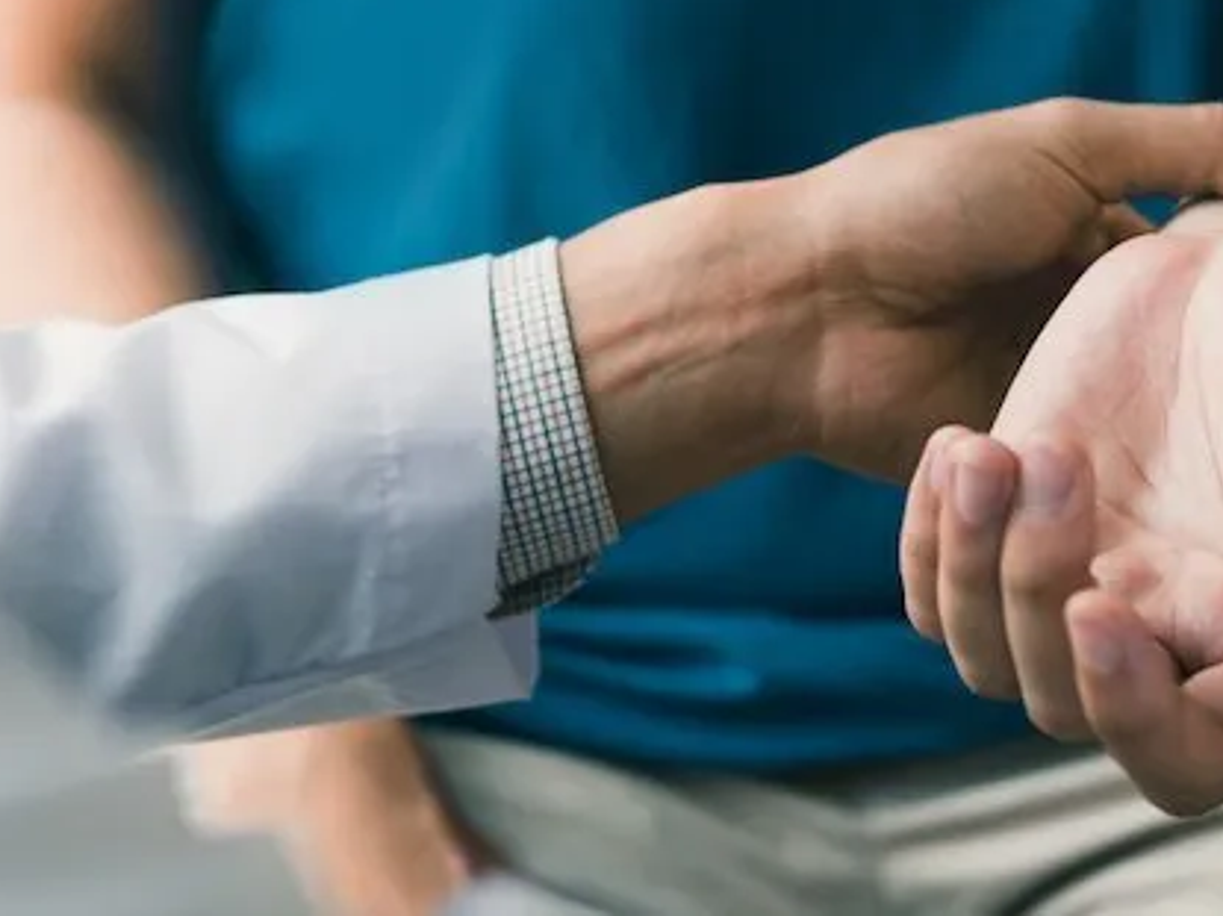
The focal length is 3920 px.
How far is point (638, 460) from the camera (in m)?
1.047
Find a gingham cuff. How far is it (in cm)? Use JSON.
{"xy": [543, 440], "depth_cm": 103.6}
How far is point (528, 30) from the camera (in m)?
1.150
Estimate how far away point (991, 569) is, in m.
0.896
